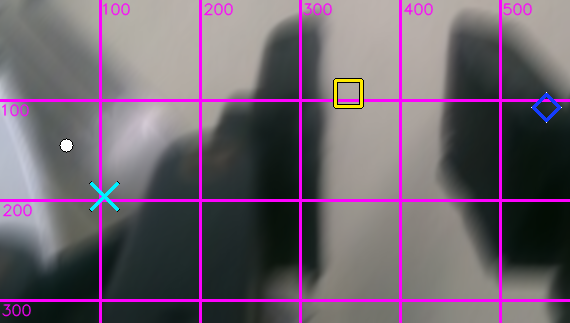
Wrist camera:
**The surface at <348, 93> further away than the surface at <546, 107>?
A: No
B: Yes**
B

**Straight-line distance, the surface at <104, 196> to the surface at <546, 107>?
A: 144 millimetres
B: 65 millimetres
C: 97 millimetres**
C

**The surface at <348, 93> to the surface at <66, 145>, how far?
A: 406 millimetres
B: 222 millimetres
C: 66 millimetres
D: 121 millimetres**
C

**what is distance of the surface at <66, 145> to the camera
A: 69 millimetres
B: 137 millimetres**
B

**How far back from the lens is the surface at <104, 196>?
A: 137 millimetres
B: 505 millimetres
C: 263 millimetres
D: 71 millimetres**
A

